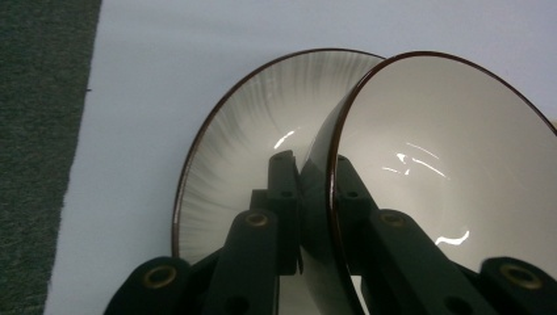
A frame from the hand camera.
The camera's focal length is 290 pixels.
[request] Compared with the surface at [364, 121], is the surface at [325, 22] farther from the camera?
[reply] yes
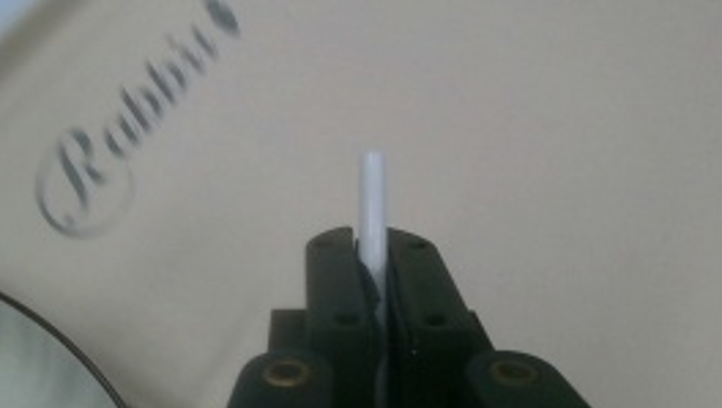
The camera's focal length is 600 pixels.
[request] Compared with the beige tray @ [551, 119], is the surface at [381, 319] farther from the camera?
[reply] no
